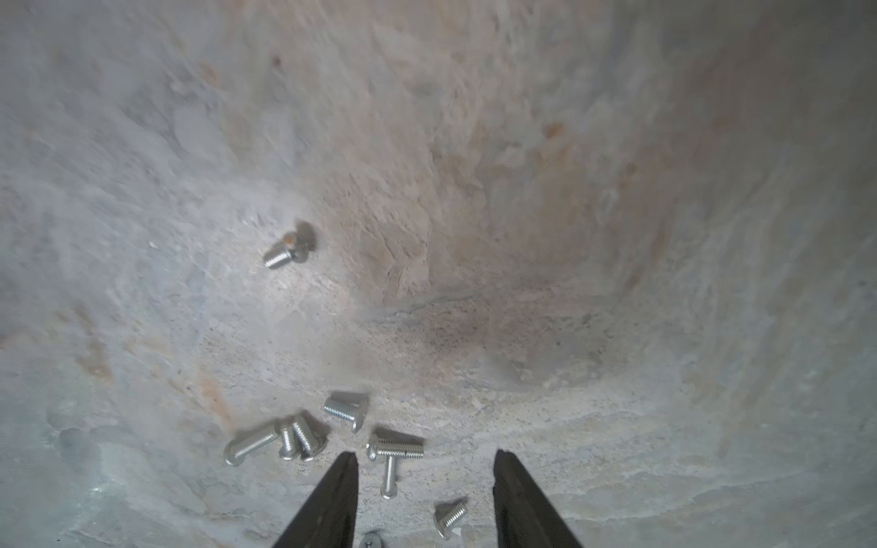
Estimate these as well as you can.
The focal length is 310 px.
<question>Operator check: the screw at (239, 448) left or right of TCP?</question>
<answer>left</answer>
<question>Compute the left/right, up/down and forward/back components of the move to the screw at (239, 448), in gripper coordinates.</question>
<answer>left: 7.6 cm / down: 2.2 cm / forward: 2.2 cm</answer>
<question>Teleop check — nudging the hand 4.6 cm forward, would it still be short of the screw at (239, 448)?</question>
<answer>no</answer>
